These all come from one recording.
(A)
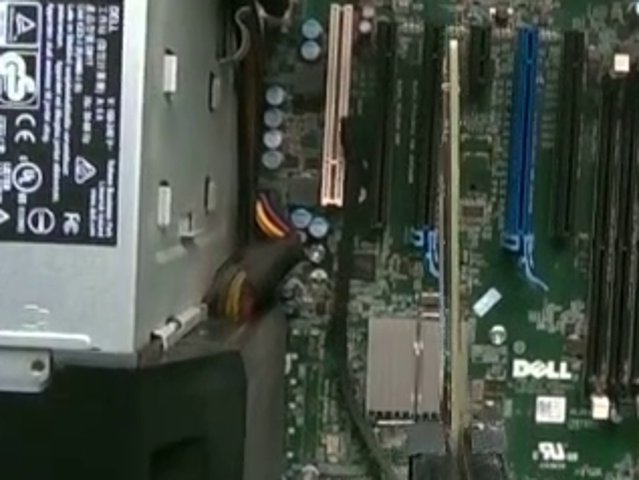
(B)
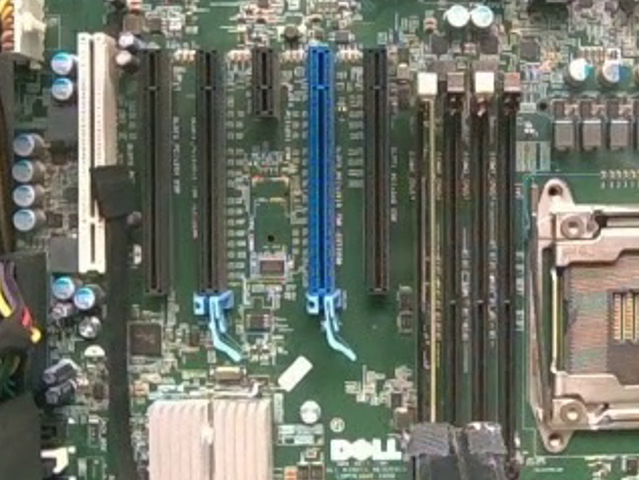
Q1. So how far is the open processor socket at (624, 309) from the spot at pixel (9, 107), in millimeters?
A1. 242 mm

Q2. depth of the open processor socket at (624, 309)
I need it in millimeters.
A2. 293 mm

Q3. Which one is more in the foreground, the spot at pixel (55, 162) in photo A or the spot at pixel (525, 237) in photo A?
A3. the spot at pixel (55, 162) in photo A

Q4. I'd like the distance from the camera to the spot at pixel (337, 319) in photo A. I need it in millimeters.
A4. 356 mm

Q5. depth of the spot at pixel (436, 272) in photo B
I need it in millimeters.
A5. 297 mm

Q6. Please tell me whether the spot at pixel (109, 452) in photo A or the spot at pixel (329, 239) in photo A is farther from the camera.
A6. the spot at pixel (329, 239) in photo A

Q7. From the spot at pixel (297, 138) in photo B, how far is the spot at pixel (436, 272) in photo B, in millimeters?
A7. 73 mm

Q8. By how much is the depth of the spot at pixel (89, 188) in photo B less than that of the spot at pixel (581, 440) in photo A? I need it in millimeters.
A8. 64 mm

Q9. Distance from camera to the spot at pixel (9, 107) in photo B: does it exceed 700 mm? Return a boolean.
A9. false

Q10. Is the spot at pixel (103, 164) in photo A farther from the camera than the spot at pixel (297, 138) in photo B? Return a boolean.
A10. false

